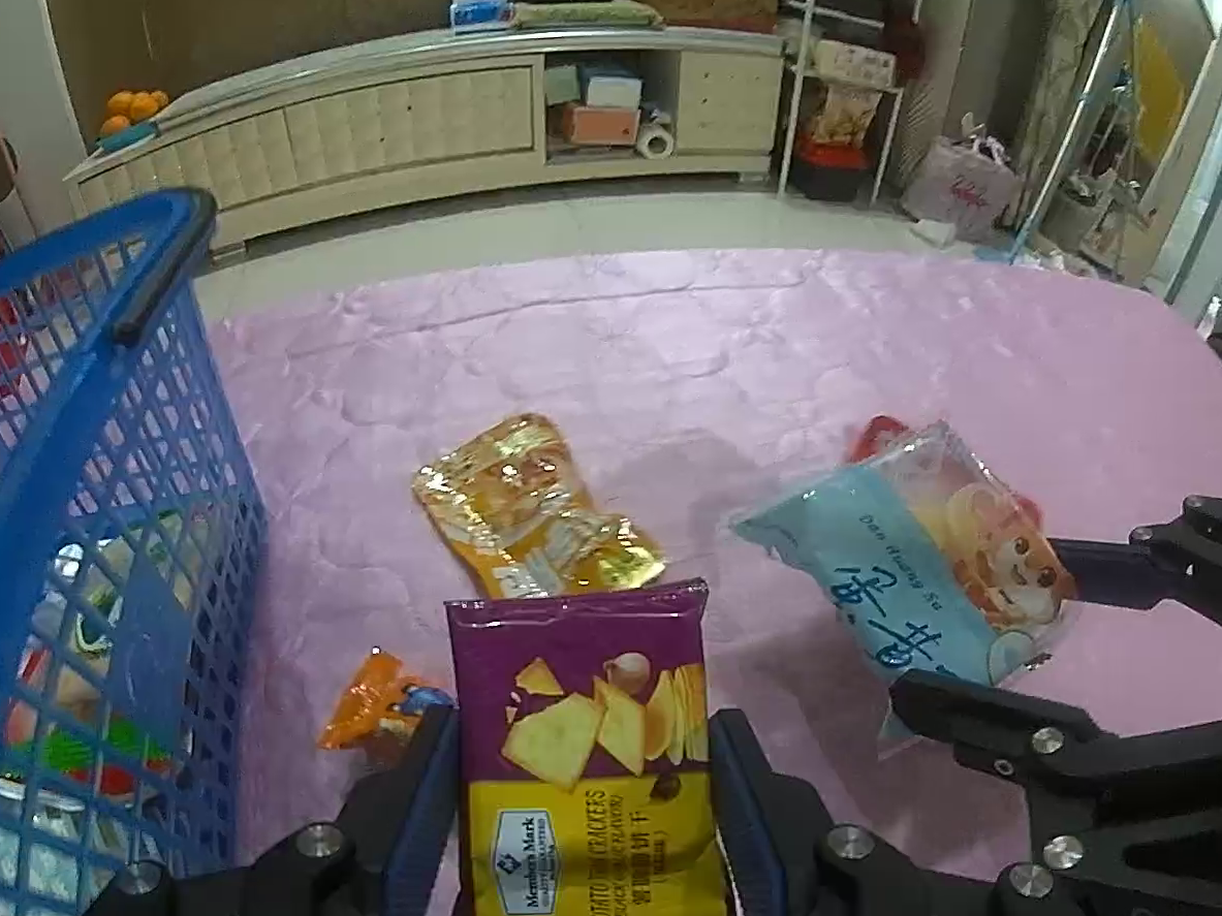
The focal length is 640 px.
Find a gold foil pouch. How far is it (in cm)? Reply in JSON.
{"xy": [529, 511], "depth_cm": 22.4}
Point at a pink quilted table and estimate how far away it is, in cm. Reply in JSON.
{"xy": [675, 346], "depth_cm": 29.0}
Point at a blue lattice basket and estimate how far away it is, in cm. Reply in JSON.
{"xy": [54, 523], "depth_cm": 7.9}
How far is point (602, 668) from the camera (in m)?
0.12
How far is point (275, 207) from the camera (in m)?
1.18
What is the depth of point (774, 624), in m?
0.20
